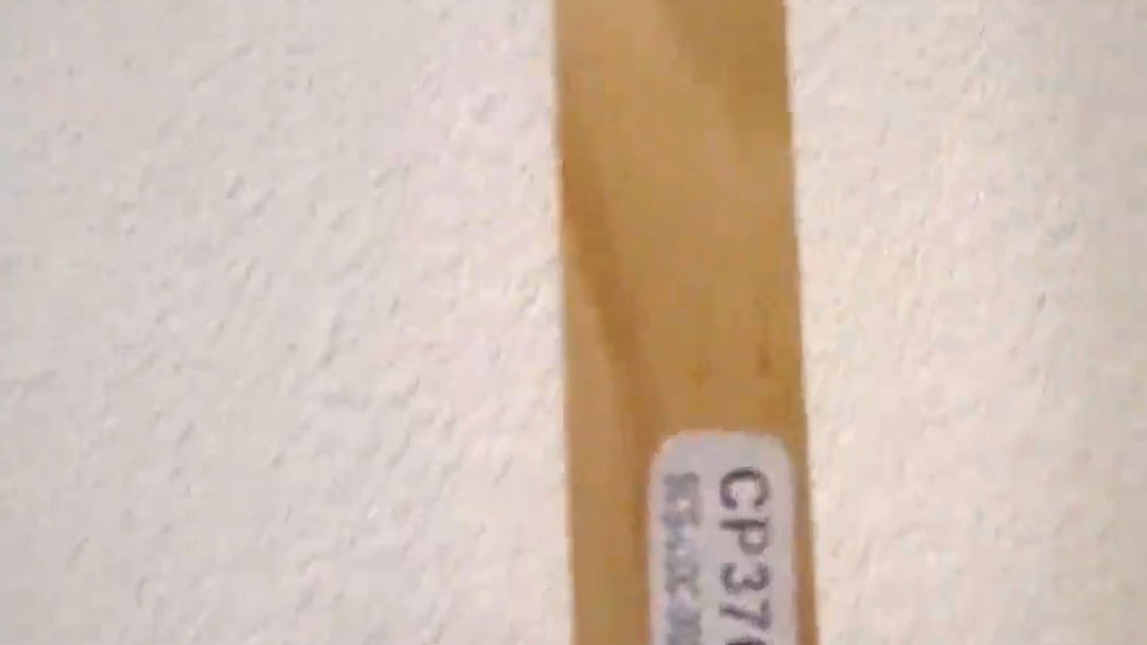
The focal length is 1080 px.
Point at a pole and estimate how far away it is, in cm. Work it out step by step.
Pixel: (662, 42)
Endpoints: (562, 312), (801, 300)
Apparent size = sqrt((801 - 562)^2 + (312 - 300)^2) = 239 px
Actual size ≈ 1.9 cm
Distance = focal length * actual size / apparent size = 1080 * 1.9 / 239 = 8.6 cm
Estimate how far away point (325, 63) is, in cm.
24.2
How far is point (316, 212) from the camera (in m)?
0.24
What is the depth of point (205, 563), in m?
0.22
